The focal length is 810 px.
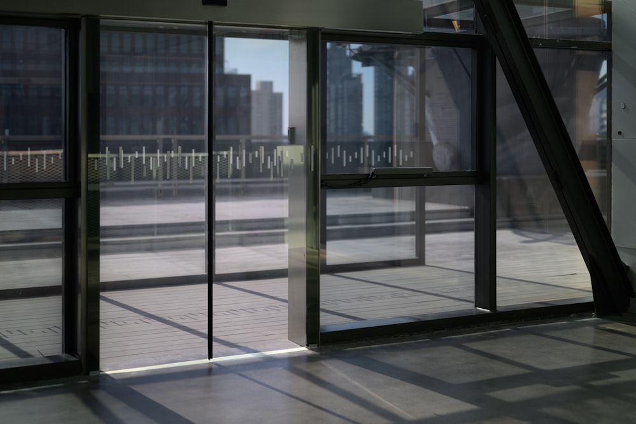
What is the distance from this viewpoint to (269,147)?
18.8 ft

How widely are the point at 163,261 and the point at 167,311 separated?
333mm

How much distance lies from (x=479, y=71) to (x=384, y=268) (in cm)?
177

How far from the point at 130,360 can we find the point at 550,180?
3.70 meters

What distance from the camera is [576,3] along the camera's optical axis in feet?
22.5

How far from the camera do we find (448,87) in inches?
252

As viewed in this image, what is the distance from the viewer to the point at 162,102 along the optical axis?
5.34 metres

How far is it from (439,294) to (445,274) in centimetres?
17

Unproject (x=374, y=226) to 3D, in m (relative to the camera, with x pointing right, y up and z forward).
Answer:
(0.43, -0.11, 6.16)

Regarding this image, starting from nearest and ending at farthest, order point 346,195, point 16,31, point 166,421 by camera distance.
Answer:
point 166,421
point 16,31
point 346,195

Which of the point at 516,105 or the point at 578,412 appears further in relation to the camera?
the point at 516,105

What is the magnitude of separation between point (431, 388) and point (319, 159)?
1831 millimetres

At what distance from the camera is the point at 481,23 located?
6.45 meters

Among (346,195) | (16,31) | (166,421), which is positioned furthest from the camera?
(346,195)

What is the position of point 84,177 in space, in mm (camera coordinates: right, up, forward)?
(-1451, 218, 5020)

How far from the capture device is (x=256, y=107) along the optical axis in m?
5.64

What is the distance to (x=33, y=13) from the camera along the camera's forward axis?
4855 mm

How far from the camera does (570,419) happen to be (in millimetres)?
4211

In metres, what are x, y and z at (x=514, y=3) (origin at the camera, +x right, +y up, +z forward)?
(1.60, 1.70, 6.57)

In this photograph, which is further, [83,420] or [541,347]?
[541,347]

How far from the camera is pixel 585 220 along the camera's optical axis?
6699 mm

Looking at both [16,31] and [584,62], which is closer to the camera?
[16,31]

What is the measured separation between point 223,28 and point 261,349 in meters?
2.22
